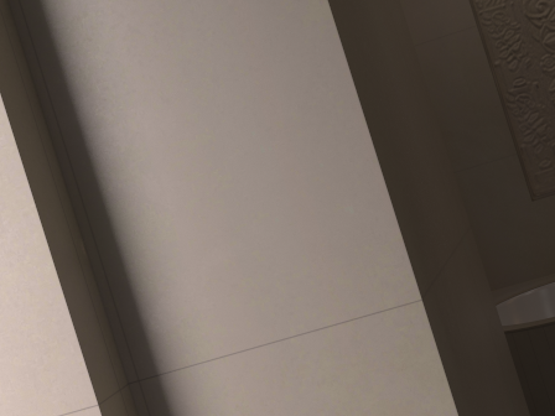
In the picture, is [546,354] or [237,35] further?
[546,354]

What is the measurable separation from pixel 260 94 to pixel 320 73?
0.32 ft

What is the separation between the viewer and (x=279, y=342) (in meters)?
1.68

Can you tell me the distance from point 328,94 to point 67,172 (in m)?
0.43

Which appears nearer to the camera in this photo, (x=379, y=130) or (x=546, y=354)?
(x=379, y=130)

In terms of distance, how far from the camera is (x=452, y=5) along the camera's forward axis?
514 centimetres

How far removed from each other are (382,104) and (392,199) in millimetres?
220

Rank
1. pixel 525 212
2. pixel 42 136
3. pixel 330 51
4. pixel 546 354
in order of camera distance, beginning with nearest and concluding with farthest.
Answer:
pixel 330 51
pixel 42 136
pixel 546 354
pixel 525 212

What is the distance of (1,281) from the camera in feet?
5.45

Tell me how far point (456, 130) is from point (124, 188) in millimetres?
3677

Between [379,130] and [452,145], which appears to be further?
[452,145]

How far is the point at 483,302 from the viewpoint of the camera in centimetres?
222

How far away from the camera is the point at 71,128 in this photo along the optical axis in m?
1.73

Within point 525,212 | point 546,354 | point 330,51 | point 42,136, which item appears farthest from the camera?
point 525,212

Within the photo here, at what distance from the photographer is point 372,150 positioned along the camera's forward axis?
5.27 ft

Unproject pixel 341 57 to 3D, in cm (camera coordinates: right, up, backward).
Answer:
(9, 22, -160)

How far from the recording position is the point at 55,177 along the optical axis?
1711 millimetres

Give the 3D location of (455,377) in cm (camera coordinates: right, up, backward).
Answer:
(27, -26, -169)

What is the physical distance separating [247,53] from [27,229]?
1.33ft

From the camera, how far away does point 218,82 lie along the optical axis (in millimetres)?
1656

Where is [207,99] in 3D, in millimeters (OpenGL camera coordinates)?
(-104, 163, -1664)

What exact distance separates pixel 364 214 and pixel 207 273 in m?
0.26

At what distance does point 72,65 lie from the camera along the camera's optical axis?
1714 millimetres
